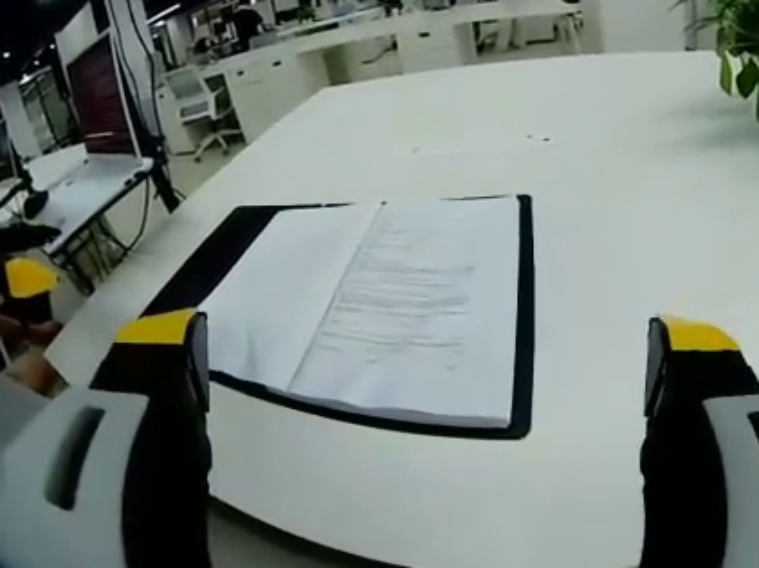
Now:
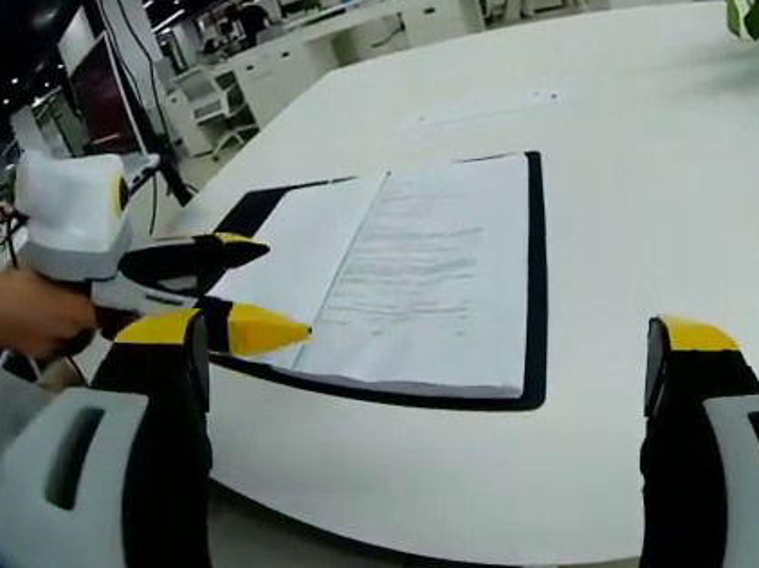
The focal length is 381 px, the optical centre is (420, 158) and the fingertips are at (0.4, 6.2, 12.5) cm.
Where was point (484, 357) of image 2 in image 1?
[473, 391]
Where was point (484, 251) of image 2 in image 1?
[475, 289]
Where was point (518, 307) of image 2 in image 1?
[506, 345]
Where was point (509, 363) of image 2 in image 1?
[496, 397]
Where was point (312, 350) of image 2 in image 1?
[308, 374]
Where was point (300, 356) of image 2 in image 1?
[295, 378]
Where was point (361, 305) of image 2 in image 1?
[356, 334]
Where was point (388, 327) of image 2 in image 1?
[382, 356]
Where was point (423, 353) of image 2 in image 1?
[416, 383]
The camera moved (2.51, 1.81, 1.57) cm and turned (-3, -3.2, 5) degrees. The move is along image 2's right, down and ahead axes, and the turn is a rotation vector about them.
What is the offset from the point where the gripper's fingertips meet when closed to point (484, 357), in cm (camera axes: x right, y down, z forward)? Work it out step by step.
Match in image 1: (473, 391)
Lens distortion: too large to triangulate
Depth by eye ≈ 23.8 cm
Right of the camera ≈ 4.4 cm
Down from the camera ≈ 14.0 cm
From the fingertips = (right, down, depth) − fingertips = (4.4, 14.0, 23.8) − (0.4, 6.2, 12.5) = (4.0, 7.8, 11.3) cm
Would the fingertips close on that exact spot? no
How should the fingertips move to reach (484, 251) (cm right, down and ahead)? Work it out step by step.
Match in image 1: (475, 289)
Lens distortion: too large to triangulate
Depth by eye ≈ 33.2 cm
Right of the camera ≈ 5.7 cm
Down from the camera ≈ 8.4 cm
From the fingertips = (right, down, depth) − fingertips = (5.7, 8.4, 33.2) − (0.4, 6.2, 12.5) = (5.3, 2.2, 20.7) cm
Would the fingertips close on that exact spot? no
